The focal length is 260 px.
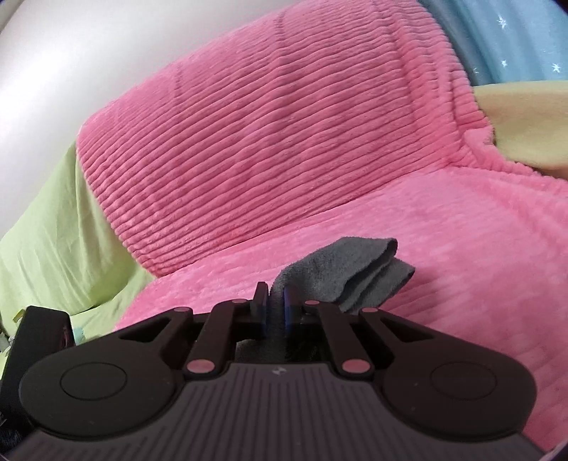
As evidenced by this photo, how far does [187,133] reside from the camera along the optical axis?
0.444 meters

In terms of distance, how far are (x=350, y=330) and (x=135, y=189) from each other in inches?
20.60

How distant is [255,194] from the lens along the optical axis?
1.572ft

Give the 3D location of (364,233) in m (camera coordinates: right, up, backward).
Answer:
(0.126, -0.009, -0.370)

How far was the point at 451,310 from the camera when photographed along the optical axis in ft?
0.586

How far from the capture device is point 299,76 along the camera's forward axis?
415 millimetres

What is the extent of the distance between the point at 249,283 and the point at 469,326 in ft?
0.974

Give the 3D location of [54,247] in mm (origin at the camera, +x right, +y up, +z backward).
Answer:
(-687, -62, -596)

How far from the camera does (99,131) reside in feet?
1.499

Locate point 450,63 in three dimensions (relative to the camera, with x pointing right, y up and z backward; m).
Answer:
(0.324, 0.307, -0.345)

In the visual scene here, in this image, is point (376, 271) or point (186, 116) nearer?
point (376, 271)

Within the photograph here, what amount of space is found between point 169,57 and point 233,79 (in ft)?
0.992

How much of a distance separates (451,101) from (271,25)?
367 mm

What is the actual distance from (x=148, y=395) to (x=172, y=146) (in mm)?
480

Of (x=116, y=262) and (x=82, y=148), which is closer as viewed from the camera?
(x=82, y=148)

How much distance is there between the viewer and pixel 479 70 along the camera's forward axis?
356mm

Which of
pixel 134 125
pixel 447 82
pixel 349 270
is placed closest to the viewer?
pixel 349 270

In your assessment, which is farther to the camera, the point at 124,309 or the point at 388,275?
the point at 124,309

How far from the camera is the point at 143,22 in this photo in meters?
0.511

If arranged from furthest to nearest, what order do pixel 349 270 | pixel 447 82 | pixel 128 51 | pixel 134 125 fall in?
pixel 128 51 → pixel 134 125 → pixel 447 82 → pixel 349 270

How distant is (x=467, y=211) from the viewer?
0.941 ft

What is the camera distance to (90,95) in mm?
578

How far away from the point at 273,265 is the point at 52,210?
0.678 metres
